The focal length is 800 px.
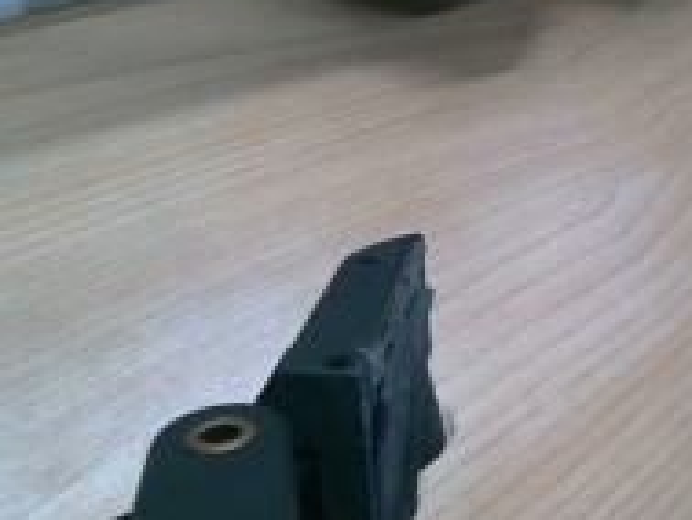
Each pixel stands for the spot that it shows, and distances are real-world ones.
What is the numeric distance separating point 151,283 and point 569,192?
12.1 centimetres

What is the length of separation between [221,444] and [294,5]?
0.193 meters

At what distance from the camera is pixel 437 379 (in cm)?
19.5

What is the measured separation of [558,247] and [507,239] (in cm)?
1.6

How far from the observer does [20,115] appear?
205 millimetres

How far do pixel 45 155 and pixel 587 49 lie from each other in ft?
0.568

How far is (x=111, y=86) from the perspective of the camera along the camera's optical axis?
0.215m

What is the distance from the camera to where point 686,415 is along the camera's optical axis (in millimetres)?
205

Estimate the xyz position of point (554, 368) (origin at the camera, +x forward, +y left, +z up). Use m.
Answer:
(0.203, -0.055, -0.028)

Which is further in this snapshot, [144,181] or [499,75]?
[499,75]

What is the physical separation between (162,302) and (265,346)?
24 millimetres

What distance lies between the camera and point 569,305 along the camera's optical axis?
0.215 meters

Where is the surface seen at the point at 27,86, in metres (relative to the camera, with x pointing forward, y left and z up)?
(0.209, 0.073, 0.041)

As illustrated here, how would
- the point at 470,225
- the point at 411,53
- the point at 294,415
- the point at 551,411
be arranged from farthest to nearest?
the point at 411,53, the point at 470,225, the point at 551,411, the point at 294,415

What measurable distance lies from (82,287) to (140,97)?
0.055 metres

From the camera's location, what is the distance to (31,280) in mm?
185

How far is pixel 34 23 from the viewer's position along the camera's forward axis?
21.8 cm

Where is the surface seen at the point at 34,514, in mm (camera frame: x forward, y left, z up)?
(162, 57, -48)

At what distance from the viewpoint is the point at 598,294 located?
21.9cm

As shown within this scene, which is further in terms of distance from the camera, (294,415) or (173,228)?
(173,228)

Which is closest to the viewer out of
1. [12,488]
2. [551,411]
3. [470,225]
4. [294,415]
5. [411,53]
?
[294,415]

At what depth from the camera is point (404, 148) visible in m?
0.228

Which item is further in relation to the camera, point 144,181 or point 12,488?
point 144,181
